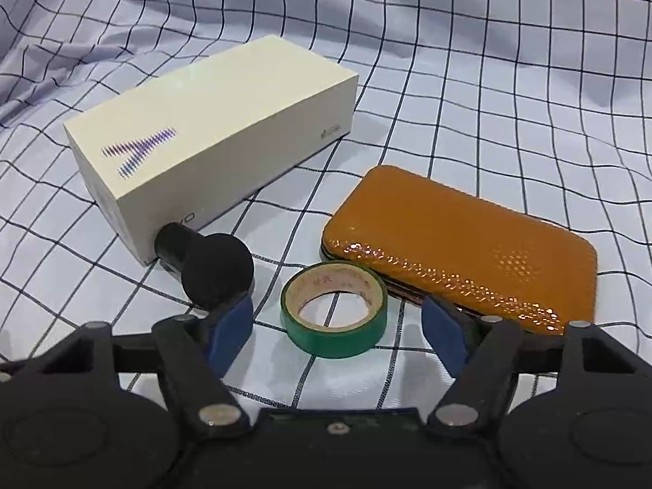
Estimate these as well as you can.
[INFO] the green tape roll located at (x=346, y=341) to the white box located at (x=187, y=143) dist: 13.0 cm
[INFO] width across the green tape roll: 4.7 cm
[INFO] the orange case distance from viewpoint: 21.0 cm
